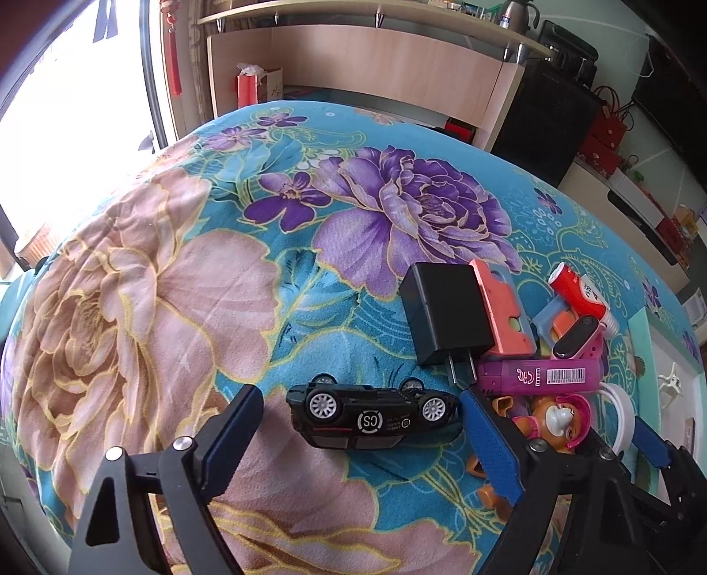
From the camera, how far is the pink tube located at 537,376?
around 12.1 centimeters
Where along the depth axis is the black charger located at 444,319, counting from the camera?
around 13.0 centimeters
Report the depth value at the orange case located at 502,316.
around 14.4 centimeters
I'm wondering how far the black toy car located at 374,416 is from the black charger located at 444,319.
around 6.1 centimeters
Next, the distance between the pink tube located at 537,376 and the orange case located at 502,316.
around 4.1 centimeters
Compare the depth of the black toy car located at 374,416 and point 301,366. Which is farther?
point 301,366
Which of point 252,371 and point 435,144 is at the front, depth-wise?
point 252,371
